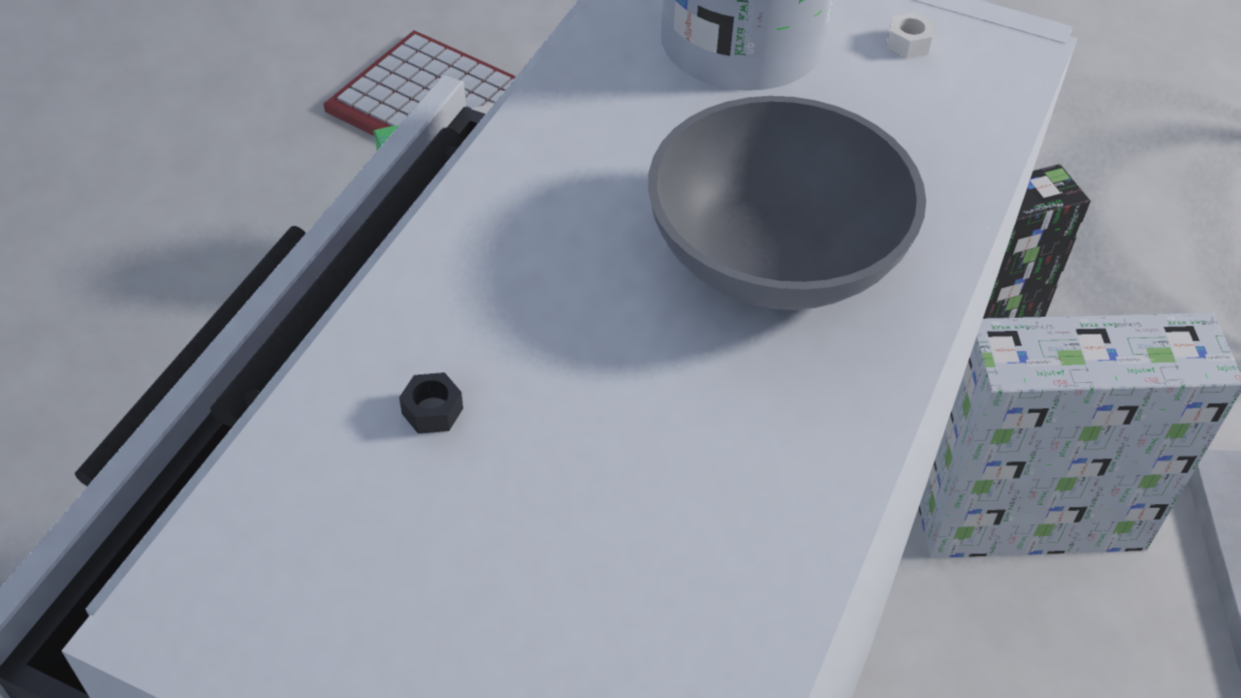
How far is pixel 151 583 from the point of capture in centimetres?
37.8

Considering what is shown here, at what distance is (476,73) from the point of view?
4.186ft

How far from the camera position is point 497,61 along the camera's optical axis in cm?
131.4

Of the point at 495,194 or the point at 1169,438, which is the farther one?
the point at 1169,438

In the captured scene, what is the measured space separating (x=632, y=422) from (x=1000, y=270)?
65.1 centimetres

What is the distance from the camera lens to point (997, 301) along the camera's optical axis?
1032 mm

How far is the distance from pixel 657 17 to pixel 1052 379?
409mm

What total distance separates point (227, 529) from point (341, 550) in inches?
1.31

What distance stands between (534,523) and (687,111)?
0.608ft

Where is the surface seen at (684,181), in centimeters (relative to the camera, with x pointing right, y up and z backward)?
(2.1, 5.6, -46.2)

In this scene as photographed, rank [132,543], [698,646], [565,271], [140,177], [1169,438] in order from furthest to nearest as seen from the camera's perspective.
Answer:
[140,177] → [1169,438] → [132,543] → [565,271] → [698,646]

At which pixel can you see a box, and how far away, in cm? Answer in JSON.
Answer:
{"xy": [1076, 432], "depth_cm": 86.6}

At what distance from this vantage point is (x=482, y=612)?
0.375 metres

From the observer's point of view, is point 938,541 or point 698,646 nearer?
point 698,646

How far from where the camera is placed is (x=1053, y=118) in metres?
1.279

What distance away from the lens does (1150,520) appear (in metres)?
0.951

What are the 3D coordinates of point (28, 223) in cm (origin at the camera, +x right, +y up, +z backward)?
(-49.6, 10.5, -116.4)

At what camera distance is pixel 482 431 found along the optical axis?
413 millimetres
